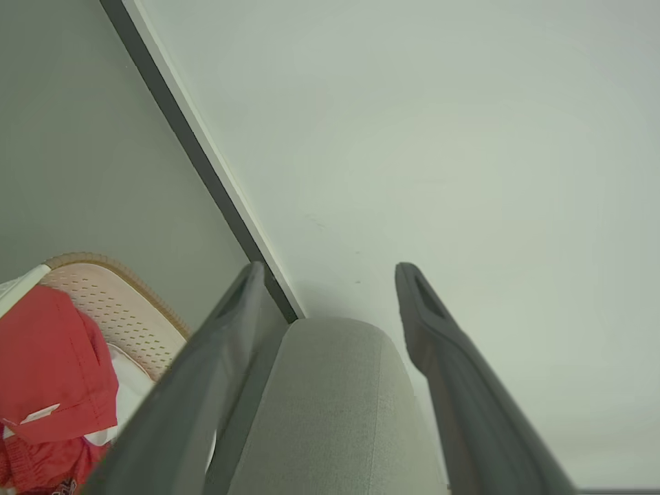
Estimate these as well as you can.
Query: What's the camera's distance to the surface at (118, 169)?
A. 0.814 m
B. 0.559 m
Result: B.
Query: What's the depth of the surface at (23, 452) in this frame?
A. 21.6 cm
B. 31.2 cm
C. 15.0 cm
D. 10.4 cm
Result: B.
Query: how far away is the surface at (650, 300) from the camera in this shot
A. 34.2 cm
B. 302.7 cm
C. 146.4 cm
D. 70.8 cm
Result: D.
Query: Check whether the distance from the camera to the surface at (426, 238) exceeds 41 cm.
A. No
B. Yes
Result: B.
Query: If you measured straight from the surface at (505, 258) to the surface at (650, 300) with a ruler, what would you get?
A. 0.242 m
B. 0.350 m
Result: B.
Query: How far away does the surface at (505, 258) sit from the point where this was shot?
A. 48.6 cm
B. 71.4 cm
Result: B.
